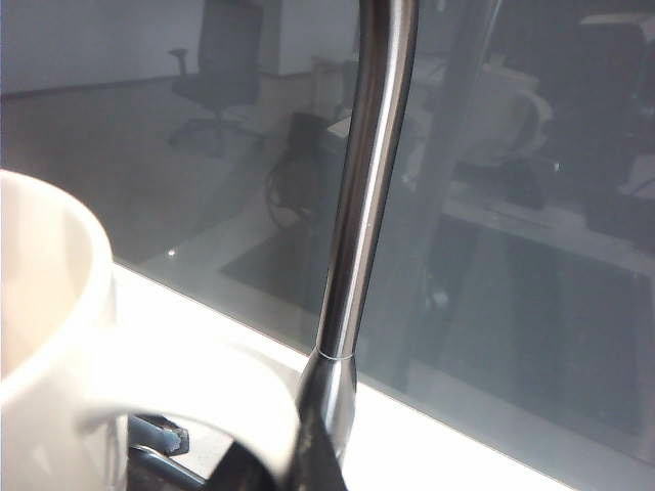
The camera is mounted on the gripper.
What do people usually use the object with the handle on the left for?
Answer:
Drinking hot beverages
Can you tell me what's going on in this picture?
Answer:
A white mug stands near a shiny curved metal pipe on a bright white surface, with a dark glossy panel behind that shows a dim office with a chair.
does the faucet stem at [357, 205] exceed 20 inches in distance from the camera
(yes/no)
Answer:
no
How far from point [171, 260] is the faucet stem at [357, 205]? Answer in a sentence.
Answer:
The distance separating the faucet stem at [357, 205] and point [171, 260] is roughly 10.0 inches.
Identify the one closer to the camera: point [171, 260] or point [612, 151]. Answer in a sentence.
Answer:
Between point [171, 260] and point [612, 151], the one closer to the camera is point [612, 151].
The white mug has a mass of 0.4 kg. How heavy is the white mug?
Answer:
0.4 kg
